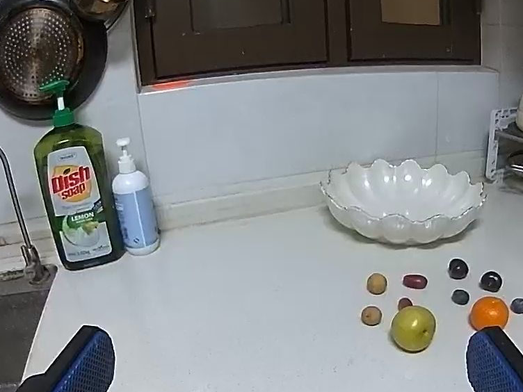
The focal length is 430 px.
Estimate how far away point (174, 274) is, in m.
0.608
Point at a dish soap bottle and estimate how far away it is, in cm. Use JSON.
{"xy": [78, 194], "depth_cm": 58.6}
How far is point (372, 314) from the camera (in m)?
0.475
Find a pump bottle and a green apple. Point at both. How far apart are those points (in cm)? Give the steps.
Pump bottle: pixel (134, 201), depth ≈ 63.1 cm
Green apple: pixel (412, 328), depth ≈ 41.5 cm
Gap across the image ≈ 39.0 cm
Depth gap = 63.1 - 41.5 = 21.6 cm
Total distance = sqrt(gap across the image^2 + depth gap^2) = sqrt(39.0^2 + 21.6^2) = 44.6 cm
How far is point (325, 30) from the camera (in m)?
0.793
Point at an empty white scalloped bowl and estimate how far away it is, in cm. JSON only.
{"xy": [403, 199], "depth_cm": 79.6}
